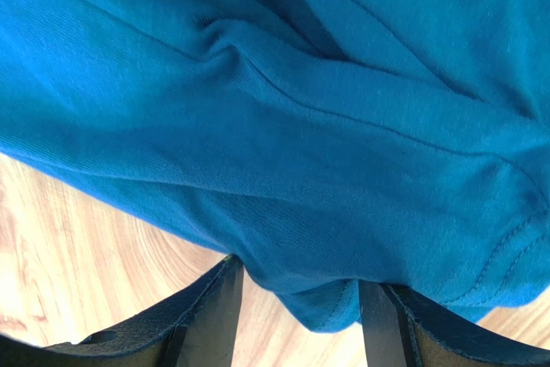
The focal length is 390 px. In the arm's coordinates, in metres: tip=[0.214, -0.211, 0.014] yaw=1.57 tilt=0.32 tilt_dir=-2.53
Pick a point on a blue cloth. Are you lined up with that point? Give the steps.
Blue cloth: at (425, 144)
Going straight down, the gripper lands at: (302, 268)
Gap right in the image ≈ 0.035 m
Gap up in the image ≈ 0.058 m
Image right, in the arm's axes = (cos(yaw), sin(yaw)) = (cos(1.57), sin(1.57)) = (0.001, 1.000)
Image up, in the arm's axes = (-sin(yaw), cos(yaw)) = (-1.000, 0.001)
Move = gap right × image right + gap up × image up = 0.035 × (0.001, 1.000) + 0.058 × (-1.000, 0.001) = (-0.058, 0.035) m
Goal = tip + move = (0.214, -0.211) + (-0.058, 0.035) = (0.156, -0.176) m
Length of the move = √((-0.058)² + 0.035²) = 0.068 m
Lined up (within 0.02 m)? 0.068 ≥ 0.02, so no
